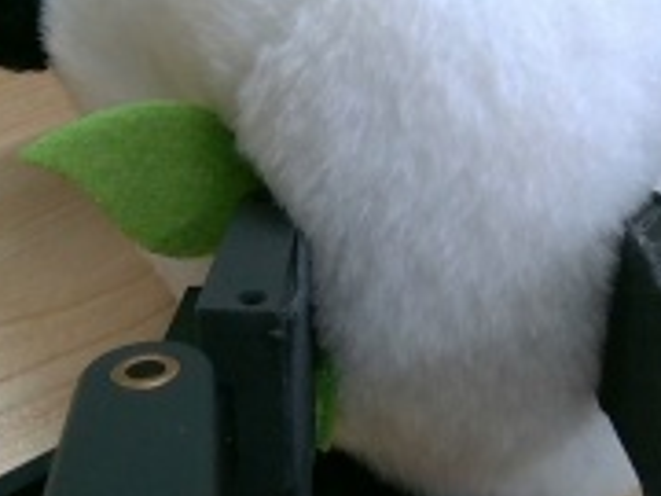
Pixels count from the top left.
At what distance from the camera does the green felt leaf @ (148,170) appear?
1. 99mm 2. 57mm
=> 1. 99mm
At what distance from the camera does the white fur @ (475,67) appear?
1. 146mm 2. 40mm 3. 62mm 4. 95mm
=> 4. 95mm
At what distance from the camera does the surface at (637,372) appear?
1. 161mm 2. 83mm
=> 2. 83mm
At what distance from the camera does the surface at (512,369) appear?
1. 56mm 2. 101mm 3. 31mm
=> 2. 101mm
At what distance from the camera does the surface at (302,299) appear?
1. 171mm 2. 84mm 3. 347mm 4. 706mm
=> 2. 84mm
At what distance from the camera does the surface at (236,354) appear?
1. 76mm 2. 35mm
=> 1. 76mm
